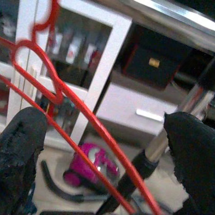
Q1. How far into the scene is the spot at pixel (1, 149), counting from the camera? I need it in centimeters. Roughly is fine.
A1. That's 6 centimeters.

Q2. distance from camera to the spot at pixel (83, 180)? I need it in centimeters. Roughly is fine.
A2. Roughly 93 centimeters from the viewpoint.

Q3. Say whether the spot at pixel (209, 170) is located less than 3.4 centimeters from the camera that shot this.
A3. no

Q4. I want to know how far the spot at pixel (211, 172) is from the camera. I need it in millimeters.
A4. The spot at pixel (211, 172) sits about 70 millimeters away.

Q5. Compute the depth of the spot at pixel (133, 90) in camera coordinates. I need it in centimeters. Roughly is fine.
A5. Somewhere near 86 centimeters.

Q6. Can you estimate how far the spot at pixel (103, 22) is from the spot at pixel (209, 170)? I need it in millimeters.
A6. Around 701 millimeters.

